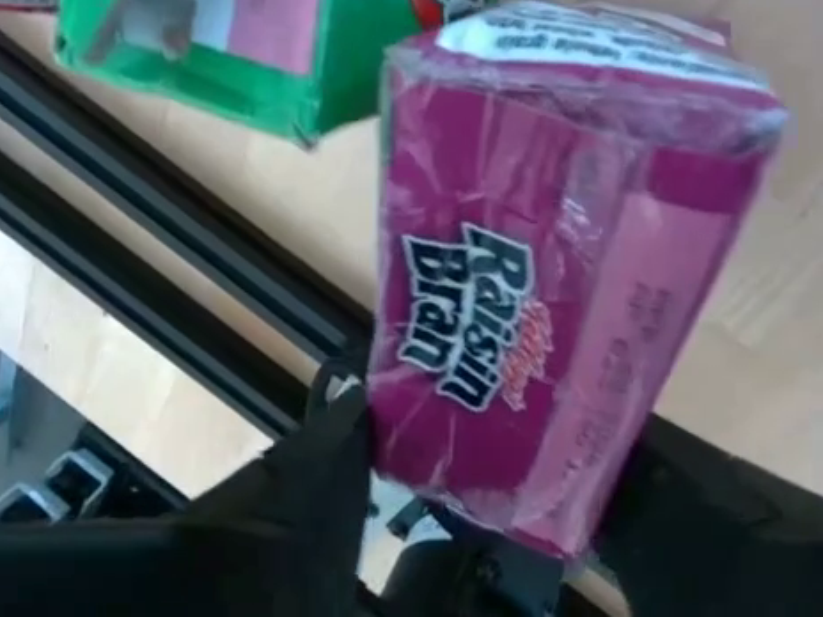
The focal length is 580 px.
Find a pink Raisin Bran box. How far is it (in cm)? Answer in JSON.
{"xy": [582, 123], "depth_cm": 5.6}
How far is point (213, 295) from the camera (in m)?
0.254
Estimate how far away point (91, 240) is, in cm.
25.8
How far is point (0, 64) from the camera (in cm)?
22.6
